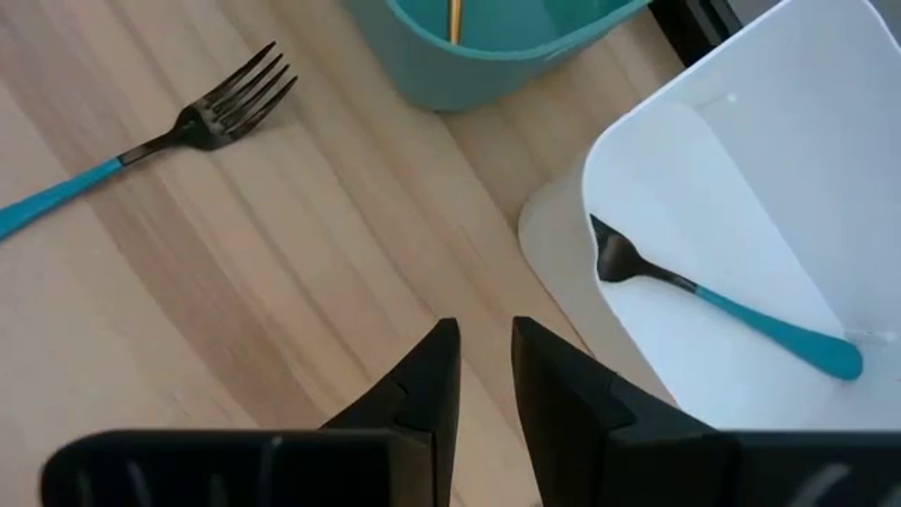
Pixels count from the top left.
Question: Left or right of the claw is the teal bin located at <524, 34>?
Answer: Pretty sure it's right.

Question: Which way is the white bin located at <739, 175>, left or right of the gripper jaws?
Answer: Going by the photo, right.

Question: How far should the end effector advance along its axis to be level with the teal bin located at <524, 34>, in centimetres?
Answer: 14.9 centimetres along the approach axis.

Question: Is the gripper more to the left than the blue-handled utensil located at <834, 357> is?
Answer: Yes.

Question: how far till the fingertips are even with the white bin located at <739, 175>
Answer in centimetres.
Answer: Roughly 14.2 centimetres ahead of the tips.

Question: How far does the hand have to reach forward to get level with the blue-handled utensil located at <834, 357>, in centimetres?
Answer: Something like 10.7 centimetres.

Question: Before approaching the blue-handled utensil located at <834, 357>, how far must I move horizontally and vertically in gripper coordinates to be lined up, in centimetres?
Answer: Go 19.2 centimetres to the right and 7.7 centimetres down.

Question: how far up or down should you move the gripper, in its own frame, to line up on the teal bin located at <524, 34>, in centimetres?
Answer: For the arm to point straight at the teal bin located at <524, 34>, its up/down shift in the end effector's frame is 7.9 centimetres up.

